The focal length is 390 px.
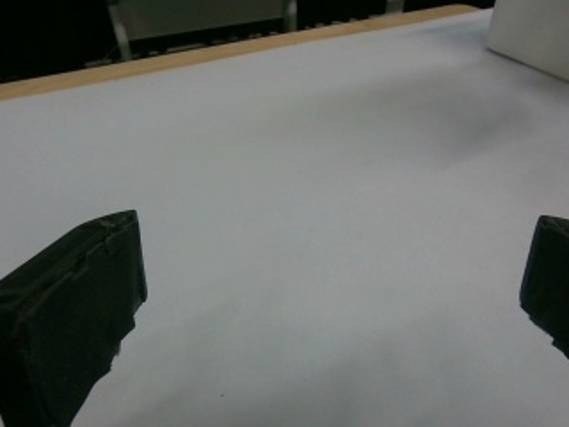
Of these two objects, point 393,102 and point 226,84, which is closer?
point 393,102

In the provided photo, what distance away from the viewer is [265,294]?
18.8cm

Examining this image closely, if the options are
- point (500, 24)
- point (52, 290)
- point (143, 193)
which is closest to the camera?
point (52, 290)

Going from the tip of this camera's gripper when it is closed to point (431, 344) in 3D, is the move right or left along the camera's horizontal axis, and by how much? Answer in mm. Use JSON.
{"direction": "right", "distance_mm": 51}

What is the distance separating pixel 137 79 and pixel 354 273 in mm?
301

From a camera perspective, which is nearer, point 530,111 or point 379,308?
point 379,308

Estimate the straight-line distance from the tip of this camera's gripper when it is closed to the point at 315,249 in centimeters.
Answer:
9.7

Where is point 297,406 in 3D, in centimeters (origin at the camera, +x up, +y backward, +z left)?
(-7.4, -14.8, -0.5)

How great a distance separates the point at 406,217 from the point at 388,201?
1.7 centimetres

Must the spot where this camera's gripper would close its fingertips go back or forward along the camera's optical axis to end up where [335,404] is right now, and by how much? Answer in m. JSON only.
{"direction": "forward", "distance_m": 0.035}

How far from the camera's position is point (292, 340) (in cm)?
16.9

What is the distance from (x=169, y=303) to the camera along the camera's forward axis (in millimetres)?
186

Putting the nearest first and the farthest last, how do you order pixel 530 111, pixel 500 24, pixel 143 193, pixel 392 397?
pixel 392 397, pixel 143 193, pixel 530 111, pixel 500 24

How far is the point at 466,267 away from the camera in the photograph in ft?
0.654

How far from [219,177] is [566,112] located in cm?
30.3

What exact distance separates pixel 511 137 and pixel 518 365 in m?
0.200

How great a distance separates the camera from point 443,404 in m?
0.148

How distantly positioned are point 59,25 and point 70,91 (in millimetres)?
1348

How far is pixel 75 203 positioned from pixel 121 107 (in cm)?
12.8

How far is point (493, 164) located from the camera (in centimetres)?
26.9

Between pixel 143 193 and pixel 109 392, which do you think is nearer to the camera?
pixel 109 392

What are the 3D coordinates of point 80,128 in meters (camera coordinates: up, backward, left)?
(0.066, -0.307, 0.160)

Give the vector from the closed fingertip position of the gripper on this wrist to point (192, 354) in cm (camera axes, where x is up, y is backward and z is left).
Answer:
(-5.3, -5.2, 5.2)

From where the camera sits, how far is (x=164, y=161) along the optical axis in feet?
0.899

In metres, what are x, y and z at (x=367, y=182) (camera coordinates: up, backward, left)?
(0.021, -0.254, -0.055)

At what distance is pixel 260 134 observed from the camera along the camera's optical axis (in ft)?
0.983

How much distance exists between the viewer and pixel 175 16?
1.592 metres
